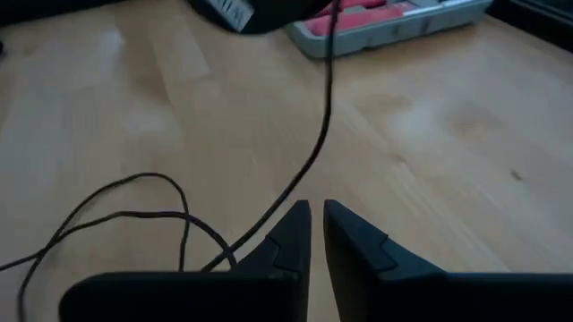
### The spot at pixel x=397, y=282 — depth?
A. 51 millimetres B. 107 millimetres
A.

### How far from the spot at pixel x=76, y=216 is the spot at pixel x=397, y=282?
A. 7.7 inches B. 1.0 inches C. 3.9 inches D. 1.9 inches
A.

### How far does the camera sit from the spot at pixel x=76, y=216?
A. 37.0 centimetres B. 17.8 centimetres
B.

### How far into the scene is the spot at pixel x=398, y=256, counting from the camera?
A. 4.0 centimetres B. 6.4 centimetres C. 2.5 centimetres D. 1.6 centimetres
B.

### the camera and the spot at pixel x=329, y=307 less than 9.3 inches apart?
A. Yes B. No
A.

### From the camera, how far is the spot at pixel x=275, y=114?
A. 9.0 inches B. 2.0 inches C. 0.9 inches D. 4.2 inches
A.

